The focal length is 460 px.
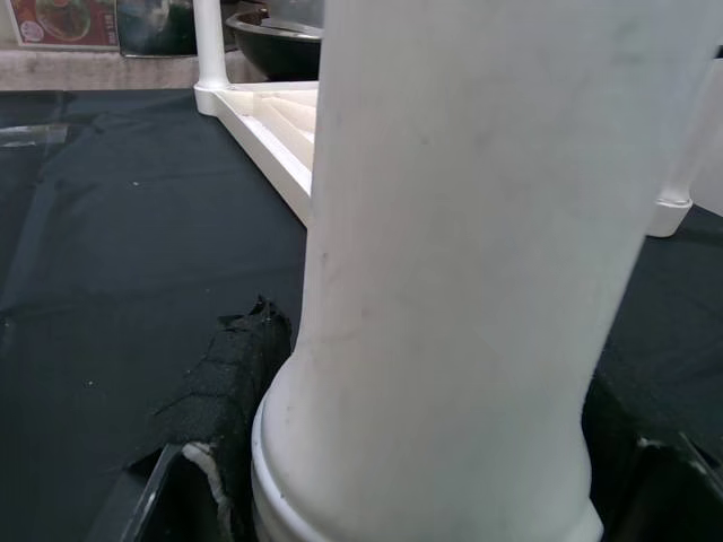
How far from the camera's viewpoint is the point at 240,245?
35.3 cm

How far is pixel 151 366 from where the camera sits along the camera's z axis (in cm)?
25.0

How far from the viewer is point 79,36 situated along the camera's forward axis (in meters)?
0.899

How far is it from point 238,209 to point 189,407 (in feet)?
1.167

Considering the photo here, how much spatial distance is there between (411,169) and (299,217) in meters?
0.357

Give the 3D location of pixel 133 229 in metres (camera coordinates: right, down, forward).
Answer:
(-0.182, -0.032, 0.361)

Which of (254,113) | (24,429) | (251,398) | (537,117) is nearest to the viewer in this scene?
(537,117)

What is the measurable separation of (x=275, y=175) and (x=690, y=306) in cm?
36.7

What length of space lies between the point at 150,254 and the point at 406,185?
323 millimetres

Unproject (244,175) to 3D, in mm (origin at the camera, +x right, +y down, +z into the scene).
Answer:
(-120, -95, 462)

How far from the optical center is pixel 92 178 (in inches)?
16.97

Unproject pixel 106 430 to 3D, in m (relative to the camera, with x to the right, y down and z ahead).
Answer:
(-0.122, 0.076, 0.215)

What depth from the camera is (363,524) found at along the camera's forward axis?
5.6cm

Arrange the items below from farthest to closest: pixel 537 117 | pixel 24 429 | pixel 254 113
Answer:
pixel 254 113, pixel 24 429, pixel 537 117

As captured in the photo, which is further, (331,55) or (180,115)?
(180,115)

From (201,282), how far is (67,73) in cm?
84.1

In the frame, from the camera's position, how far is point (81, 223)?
0.366 metres

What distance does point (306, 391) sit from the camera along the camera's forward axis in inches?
2.38

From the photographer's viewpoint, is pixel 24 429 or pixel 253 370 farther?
pixel 24 429

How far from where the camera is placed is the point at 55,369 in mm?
243

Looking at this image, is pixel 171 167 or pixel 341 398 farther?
pixel 171 167

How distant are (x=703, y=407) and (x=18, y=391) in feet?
1.215

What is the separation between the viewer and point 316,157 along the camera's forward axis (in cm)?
6.3
